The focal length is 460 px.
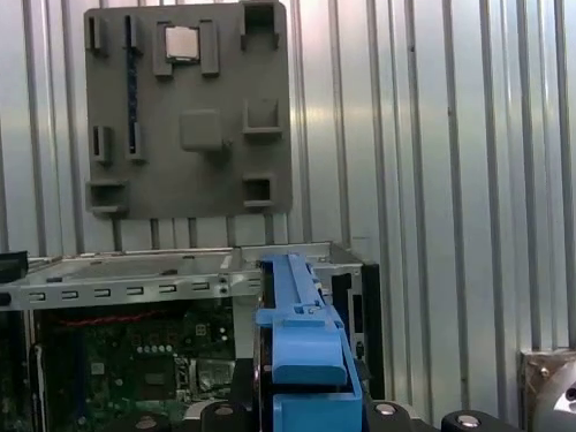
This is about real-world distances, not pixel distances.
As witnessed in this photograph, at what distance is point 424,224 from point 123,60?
0.356 m

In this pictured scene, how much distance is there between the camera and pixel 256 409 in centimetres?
11.6

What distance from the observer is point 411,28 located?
1.593 ft

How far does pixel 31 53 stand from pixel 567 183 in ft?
1.919

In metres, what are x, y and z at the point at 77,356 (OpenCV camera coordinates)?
(-0.212, 0.142, 0.453)

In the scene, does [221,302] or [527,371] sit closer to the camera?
[221,302]

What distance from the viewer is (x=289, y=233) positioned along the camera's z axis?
0.482 metres

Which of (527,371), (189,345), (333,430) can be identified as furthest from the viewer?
(527,371)

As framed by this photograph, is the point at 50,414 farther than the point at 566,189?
No

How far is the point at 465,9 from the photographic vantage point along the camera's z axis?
48.3cm

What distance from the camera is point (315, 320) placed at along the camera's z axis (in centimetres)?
12.8

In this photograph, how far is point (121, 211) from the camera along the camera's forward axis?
18.22 inches

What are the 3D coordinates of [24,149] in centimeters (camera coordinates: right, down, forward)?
(-27.6, -7.0, 46.2)

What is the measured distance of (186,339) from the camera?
46.0 cm

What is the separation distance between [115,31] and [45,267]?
24.7 centimetres

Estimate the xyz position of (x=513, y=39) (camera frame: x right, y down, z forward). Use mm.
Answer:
(238, -187, 487)

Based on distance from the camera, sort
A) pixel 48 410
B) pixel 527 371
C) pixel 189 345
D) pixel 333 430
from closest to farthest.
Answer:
pixel 333 430, pixel 48 410, pixel 189 345, pixel 527 371

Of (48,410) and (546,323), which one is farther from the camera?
(546,323)

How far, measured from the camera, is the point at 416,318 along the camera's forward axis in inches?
19.50

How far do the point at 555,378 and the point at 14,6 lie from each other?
2.242 feet

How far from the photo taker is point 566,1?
48.8 cm

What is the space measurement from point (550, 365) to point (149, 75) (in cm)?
51.6

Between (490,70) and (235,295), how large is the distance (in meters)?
0.370
